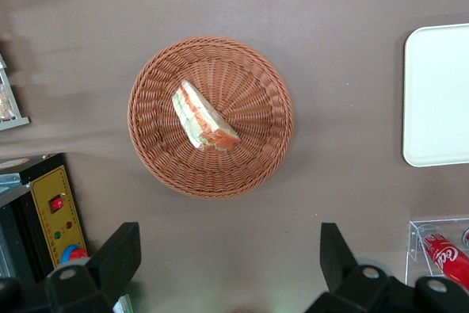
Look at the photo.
the sandwich at (x=203, y=116) approach-axis distance ahead of gripper: 33.5 cm
camera depth of the basket at (x=253, y=157): 59.8 cm
the basket at (x=253, y=157) L/R of the fingertips: Right
sideways move to the sandwich at (x=203, y=116): Left by 7.0 cm
